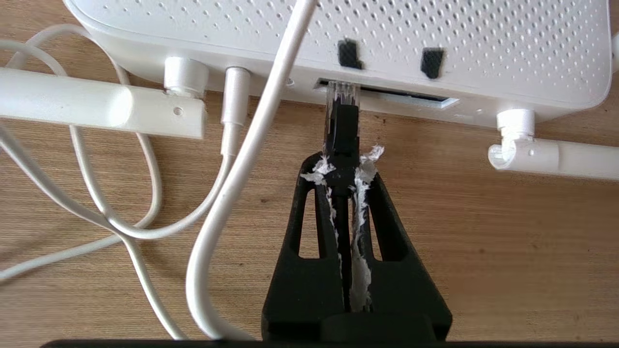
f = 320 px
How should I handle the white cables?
Move them gently and avoid tugging, so the plugged-in connector isn't strained.
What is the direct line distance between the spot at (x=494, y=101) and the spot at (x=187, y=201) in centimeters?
13.4 cm
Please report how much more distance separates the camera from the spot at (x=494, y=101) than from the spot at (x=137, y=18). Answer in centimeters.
3.1 cm
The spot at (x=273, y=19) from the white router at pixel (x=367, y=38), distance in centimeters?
3.4 cm
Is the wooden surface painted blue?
No, it is a brown wood-grain surface.
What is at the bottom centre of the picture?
It is a black gripper with scraps of torn, whitish material on it.
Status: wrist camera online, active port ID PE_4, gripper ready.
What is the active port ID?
PE_4
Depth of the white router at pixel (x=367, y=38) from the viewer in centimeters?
11.2 cm
